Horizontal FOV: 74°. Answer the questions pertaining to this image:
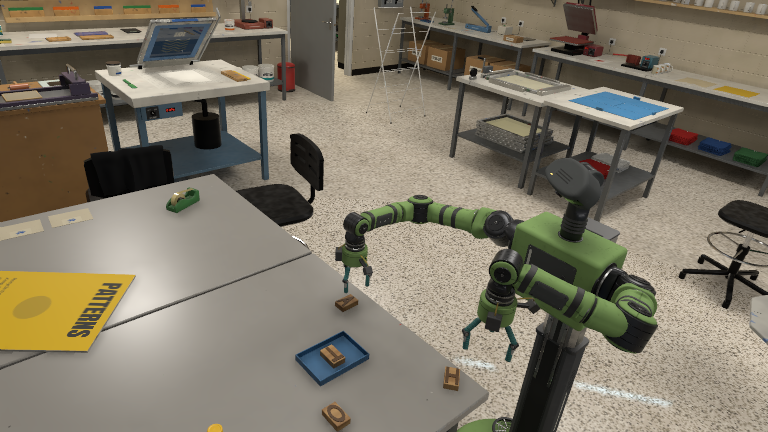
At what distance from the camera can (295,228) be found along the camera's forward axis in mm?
3977

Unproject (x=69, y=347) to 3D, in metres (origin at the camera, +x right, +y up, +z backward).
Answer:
(-0.918, -0.384, -1.495)

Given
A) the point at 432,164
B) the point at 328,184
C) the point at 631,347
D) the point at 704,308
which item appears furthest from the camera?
the point at 432,164

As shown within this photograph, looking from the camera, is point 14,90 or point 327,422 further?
point 14,90

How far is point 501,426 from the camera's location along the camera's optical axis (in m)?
2.182

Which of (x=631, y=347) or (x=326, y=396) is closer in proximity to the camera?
(x=631, y=347)

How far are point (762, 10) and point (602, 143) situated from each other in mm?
2003

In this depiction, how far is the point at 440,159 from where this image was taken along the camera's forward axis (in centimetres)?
545.8

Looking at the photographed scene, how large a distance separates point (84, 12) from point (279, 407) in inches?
228.75

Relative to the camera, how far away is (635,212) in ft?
15.345

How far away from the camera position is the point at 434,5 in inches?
341.93

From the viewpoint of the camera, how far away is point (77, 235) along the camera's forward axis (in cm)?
202.8

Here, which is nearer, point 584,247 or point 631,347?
point 631,347

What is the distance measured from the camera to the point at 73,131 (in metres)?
3.548

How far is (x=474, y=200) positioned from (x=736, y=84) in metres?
3.458

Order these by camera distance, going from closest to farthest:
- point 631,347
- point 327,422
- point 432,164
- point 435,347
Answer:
point 631,347
point 327,422
point 435,347
point 432,164

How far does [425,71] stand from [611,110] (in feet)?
17.047

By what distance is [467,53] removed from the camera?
332.03 inches

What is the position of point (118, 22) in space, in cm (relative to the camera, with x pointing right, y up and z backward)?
(-303.2, 221.0, -584.8)

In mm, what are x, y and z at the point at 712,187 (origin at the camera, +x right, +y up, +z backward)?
(3424, 297, -5338)

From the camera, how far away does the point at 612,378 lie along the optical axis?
2.819 meters

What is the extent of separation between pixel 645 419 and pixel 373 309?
5.696 feet

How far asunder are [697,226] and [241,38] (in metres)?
5.259
